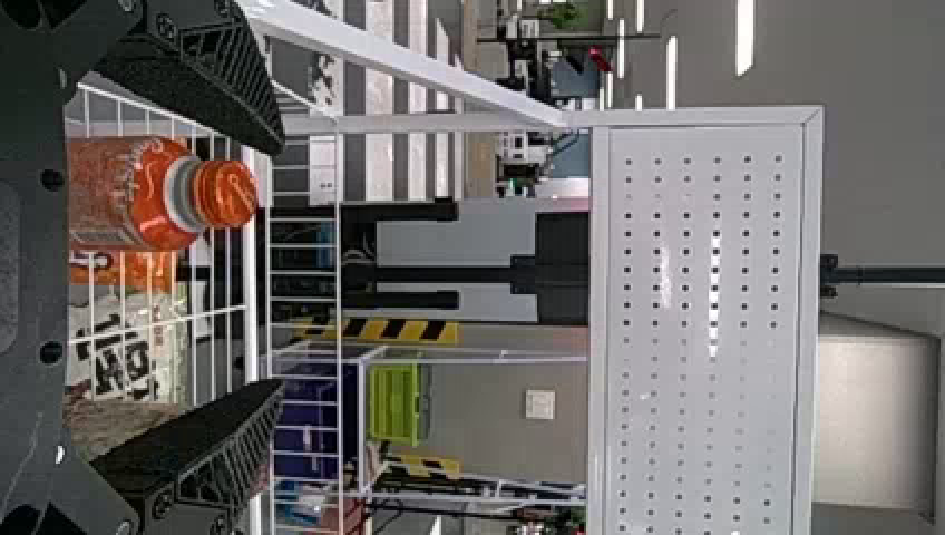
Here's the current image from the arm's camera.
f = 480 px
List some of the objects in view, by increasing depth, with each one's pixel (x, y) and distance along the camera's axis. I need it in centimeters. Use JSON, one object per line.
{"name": "white perforated metal panel", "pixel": [707, 257], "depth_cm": 42.1}
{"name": "green plastic crate", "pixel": [400, 395], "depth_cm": 186.1}

